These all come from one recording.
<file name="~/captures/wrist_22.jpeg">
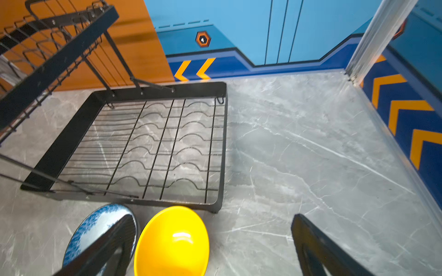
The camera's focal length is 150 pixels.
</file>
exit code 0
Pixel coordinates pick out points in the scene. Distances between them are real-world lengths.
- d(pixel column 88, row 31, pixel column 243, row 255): 41.5 cm
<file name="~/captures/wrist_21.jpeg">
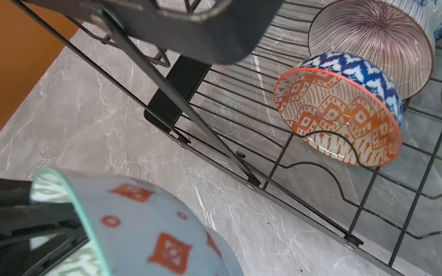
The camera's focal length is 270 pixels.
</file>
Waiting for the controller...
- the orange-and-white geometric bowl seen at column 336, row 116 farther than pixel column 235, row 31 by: 20.9 cm
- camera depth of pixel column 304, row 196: 28.4 cm
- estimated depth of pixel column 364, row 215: 25.3 cm
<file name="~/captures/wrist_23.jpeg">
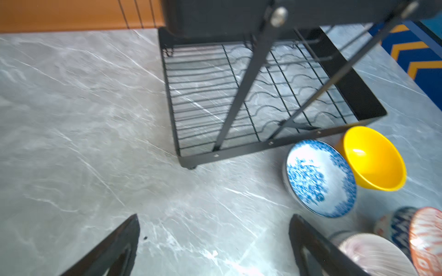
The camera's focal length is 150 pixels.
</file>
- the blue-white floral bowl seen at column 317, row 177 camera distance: 28.7 cm
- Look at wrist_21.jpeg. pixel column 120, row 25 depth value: 9.5 cm
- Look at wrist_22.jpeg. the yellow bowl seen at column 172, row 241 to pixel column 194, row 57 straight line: 47.1 cm
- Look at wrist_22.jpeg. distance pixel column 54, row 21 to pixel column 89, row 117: 22.3 cm
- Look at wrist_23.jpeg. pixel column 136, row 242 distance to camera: 8.9 cm
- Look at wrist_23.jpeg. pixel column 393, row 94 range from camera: 44.2 cm
